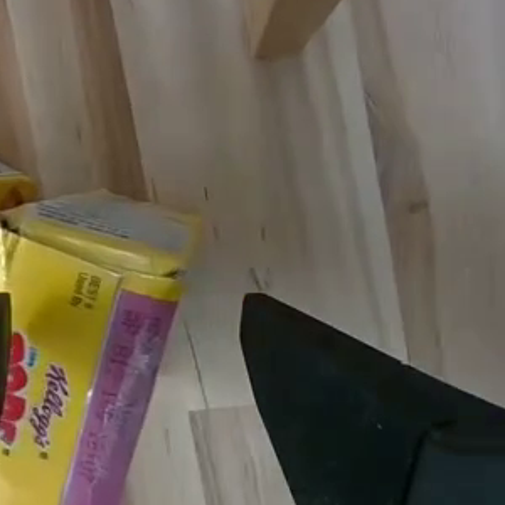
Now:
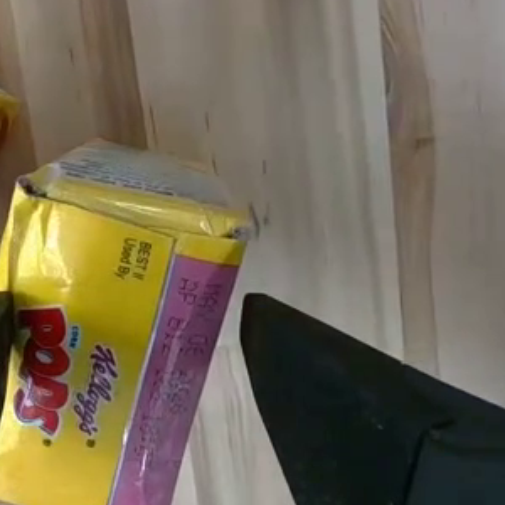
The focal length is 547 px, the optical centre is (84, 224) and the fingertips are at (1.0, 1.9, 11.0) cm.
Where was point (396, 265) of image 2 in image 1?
[401, 325]
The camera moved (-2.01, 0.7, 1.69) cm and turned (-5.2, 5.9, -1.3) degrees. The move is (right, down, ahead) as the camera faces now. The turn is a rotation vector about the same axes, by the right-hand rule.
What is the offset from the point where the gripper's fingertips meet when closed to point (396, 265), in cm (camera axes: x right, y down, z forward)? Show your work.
Match in image 1: (401, 325)
Lens distortion: small
Corrected for the turn = (401, 325) rotated by (5.2, -5.9, 1.3) degrees = (325, 277)
Shift in x = 325 - 396 = -71 px
Pixels from centre = 325 - 84 = 241 px
Depth = (focal length * move right - pixels from centre * move ahead) / shift = (547 * (-2.01) - 241 * 1.69) / (-71) = (-1099.47 - 407.29) / (-71) = -1506.76 / (-71) = 21.2 cm
Right of the camera ≈ 12.2 cm
Down from the camera ≈ 1.6 cm
Offset = (right, down, depth) - fingertips = (12.2, 1.6, 21.2) - (1.0, 1.9, 11.0) = (11.2, -0.3, 10.2) cm
Would the fingertips close on that exact spot? no
